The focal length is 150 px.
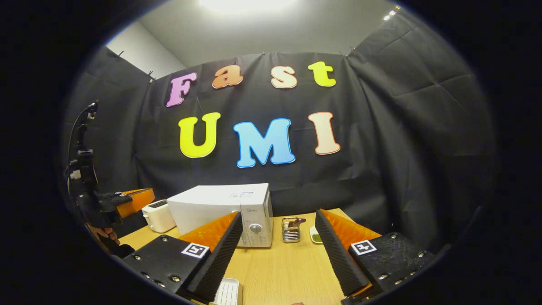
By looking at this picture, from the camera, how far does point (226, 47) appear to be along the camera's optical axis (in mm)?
1694

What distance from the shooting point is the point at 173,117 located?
0.867 metres

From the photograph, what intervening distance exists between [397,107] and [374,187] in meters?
0.578

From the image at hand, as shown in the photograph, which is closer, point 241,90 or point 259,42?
point 241,90

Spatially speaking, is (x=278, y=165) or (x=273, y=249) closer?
(x=273, y=249)

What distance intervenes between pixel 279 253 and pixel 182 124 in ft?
3.334

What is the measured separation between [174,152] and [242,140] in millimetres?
501

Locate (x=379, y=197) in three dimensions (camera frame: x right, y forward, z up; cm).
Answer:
(68.9, 69.5, -32.9)

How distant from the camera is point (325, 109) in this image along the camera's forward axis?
2.848 ft

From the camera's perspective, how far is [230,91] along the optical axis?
2.934ft

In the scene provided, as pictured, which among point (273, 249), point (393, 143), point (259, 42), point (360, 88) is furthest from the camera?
point (259, 42)

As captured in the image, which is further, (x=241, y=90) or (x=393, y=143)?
(x=241, y=90)

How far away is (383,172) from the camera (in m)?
0.694

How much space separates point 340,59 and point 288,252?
4.932 ft

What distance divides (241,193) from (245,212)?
0.127 m

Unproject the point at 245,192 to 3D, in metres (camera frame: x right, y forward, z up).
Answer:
(-0.110, 0.592, -0.191)

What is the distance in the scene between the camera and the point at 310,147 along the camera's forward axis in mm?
842

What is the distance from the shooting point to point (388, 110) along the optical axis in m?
0.627

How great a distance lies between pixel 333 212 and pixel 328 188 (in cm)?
16.6

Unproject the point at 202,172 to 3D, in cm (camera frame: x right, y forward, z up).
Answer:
(-43.2, 83.2, -13.8)

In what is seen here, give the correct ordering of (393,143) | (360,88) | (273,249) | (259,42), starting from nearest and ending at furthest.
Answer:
(273,249)
(393,143)
(360,88)
(259,42)

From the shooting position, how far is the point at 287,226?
521 millimetres

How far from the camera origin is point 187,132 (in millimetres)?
857
